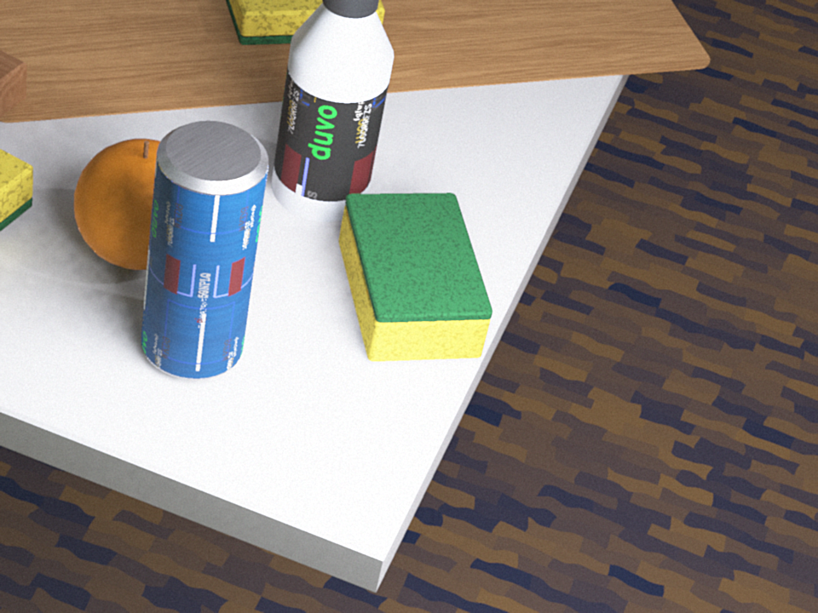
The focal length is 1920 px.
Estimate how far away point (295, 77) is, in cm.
103.3
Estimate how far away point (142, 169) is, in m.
1.00
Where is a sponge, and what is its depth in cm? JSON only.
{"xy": [414, 277], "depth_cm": 101.2}
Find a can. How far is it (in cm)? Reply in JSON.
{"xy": [202, 248], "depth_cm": 91.5}
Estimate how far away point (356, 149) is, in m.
1.05
